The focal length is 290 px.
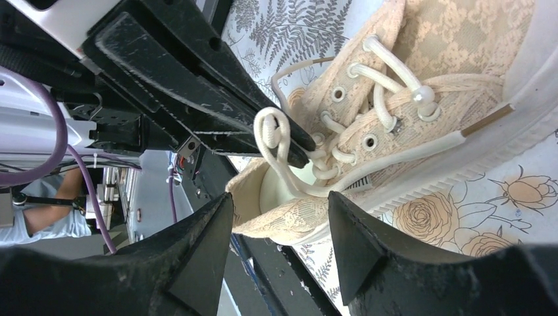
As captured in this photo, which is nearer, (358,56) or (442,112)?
(442,112)

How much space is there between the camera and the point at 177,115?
0.589 feet

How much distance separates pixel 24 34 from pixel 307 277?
0.275 meters

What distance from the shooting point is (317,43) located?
255mm

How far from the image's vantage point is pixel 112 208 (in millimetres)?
1280

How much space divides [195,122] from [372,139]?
0.113 m

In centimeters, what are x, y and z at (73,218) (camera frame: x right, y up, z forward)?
(-105.5, -28.9, 142.6)

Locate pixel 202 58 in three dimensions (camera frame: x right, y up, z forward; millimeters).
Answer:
(-42, 55, 152)

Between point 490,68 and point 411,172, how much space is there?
5.4 centimetres

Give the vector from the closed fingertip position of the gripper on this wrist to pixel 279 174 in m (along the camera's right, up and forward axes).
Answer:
(0.000, 0.011, 0.008)

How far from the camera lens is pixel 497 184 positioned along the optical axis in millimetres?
147

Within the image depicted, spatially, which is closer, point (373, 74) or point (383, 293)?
point (383, 293)

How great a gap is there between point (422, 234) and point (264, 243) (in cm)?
17.8

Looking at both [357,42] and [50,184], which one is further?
[50,184]

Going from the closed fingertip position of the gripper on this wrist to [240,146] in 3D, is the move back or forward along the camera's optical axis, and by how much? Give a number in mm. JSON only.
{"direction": "forward", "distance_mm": 45}

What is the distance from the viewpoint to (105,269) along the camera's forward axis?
44 millimetres

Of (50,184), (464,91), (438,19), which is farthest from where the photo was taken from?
(50,184)

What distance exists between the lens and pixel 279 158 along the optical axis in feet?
0.507

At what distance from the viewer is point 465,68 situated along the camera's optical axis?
0.131 meters

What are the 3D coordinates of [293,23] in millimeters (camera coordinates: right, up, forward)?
(12, 137, 283)

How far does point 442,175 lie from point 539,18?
7.2cm

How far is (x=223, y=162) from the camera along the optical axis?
39.3 cm

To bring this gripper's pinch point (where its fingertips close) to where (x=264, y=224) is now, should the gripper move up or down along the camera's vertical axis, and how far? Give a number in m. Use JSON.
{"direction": "down", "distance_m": 0.023}

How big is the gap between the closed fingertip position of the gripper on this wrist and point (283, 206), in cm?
3.0

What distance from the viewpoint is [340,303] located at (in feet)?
0.746

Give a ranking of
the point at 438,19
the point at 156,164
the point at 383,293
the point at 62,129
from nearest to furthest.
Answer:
1. the point at 383,293
2. the point at 438,19
3. the point at 62,129
4. the point at 156,164

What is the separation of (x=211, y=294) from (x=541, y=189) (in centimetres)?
15.6
